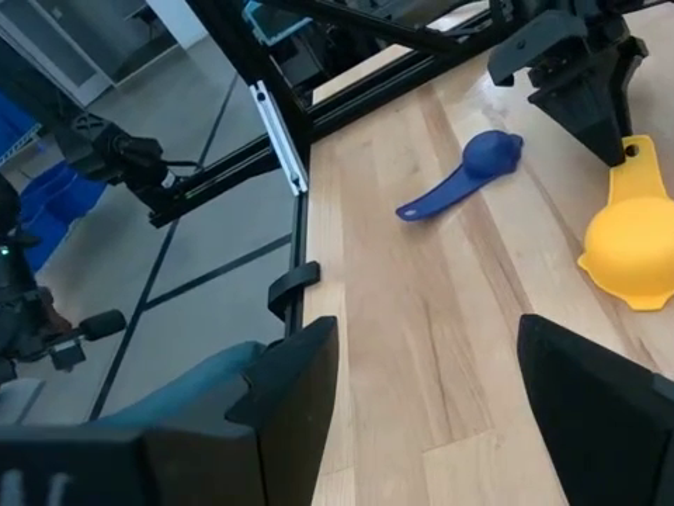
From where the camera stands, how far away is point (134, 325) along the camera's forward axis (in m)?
2.33

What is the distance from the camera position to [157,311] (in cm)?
229.6

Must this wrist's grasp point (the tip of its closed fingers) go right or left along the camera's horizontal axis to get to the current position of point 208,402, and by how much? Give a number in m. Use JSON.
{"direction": "left", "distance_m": 0.040}

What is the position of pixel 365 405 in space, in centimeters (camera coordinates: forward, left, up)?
(30.6, -2.0, -10.3)

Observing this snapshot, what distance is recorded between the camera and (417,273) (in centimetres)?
36.2

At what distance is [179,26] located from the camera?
542.5 cm

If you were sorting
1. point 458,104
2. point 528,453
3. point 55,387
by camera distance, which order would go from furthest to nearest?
point 55,387 > point 458,104 > point 528,453

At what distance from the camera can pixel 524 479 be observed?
0.22 metres

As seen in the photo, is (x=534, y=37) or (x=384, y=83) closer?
(x=534, y=37)

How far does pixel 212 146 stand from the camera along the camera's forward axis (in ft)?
10.78

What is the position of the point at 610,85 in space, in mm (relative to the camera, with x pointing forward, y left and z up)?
(287, -183, 113)

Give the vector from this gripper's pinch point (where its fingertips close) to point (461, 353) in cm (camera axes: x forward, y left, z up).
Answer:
(18.4, -6.0, -4.7)

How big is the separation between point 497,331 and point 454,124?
10.56 inches

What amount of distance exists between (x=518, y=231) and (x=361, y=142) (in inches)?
10.96

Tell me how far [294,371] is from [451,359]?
238 millimetres

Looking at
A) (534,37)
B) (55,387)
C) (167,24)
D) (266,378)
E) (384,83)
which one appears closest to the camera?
(266,378)

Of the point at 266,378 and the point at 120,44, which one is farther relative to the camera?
the point at 120,44

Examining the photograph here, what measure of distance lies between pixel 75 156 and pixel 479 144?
0.52 meters

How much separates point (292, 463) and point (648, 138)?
1.099 ft

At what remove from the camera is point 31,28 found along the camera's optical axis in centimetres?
517.3

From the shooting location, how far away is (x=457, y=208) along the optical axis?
38.7 centimetres

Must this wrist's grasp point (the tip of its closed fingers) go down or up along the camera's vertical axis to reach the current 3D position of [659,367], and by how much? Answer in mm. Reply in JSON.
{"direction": "down", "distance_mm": 41}

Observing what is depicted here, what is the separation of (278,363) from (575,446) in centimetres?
5.4

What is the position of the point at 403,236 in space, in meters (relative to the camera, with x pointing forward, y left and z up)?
(0.400, -0.060, 0.014)

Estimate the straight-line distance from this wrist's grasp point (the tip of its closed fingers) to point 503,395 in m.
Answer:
0.18

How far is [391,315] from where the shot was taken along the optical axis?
34.7cm

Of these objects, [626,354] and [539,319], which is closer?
[539,319]
